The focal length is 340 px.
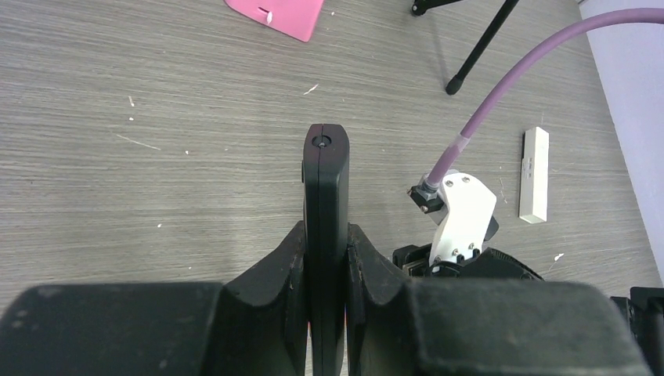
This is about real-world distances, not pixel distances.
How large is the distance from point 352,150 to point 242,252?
0.565 feet

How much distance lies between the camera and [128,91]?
0.311 meters

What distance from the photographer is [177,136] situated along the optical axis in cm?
32.0

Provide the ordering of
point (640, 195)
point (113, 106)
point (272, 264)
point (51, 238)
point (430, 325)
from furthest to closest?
1. point (640, 195)
2. point (113, 106)
3. point (51, 238)
4. point (272, 264)
5. point (430, 325)

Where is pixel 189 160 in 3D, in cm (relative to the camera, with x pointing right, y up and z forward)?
(-13.5, 2.6, 32.0)

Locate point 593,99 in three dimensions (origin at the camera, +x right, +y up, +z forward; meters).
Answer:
(0.530, 0.180, 0.678)

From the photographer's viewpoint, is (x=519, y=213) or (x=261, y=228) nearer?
(x=261, y=228)

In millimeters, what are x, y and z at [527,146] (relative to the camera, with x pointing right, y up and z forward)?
(309, 66, 531)

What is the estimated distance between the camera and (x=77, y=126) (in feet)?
0.941

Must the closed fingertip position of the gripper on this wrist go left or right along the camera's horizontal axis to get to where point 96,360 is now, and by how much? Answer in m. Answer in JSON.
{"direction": "left", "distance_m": 0.018}

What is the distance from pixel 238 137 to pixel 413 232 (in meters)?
0.230

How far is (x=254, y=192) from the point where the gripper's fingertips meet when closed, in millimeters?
204

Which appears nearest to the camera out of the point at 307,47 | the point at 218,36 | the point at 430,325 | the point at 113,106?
the point at 430,325

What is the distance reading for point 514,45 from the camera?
1.986 ft

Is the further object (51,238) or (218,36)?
(218,36)

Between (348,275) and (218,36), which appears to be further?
(218,36)

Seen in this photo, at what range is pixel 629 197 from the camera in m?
0.645

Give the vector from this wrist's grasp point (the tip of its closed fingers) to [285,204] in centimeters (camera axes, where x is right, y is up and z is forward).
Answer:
(-4.5, 0.3, 20.0)

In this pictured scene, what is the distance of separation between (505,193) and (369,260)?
467 mm

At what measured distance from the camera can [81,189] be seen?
10.92 inches

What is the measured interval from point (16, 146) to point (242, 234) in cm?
19.1

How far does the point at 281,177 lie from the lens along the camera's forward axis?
35.4cm

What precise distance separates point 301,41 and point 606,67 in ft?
2.307

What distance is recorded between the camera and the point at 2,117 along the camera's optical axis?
267mm

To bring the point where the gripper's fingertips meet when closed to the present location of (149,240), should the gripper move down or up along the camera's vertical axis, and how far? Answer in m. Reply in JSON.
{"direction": "down", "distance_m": 0.026}

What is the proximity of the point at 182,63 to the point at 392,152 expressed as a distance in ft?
0.841

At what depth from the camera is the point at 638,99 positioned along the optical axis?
0.669 metres
